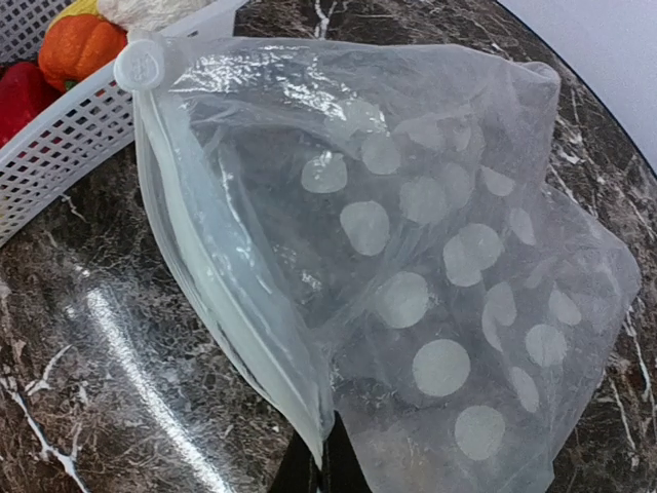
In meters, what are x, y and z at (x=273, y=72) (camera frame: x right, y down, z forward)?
(-0.027, -0.103, 0.190)

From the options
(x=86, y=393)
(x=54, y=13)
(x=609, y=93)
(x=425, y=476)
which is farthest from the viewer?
(x=609, y=93)

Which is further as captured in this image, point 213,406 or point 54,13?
point 54,13

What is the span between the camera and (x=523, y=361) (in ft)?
0.657

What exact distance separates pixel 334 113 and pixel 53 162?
0.188m

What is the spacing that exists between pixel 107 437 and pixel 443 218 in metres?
0.282

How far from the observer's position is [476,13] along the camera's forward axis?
0.932ft

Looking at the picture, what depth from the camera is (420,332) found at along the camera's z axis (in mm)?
205

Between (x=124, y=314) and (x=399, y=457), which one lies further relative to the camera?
(x=124, y=314)

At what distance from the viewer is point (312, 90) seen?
20.7cm

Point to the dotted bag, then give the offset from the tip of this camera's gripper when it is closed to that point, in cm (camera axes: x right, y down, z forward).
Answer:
[441,267], offset (7.7, -3.9, 12.0)

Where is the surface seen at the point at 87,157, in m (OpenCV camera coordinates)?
(-0.163, -0.063, 0.206)

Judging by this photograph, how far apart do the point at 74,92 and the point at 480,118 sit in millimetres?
261

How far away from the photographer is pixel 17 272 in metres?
0.225

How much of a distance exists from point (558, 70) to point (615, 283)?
0.713ft

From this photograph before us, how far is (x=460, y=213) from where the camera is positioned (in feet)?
0.716

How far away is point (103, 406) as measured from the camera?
0.203m

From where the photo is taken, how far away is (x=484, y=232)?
218mm
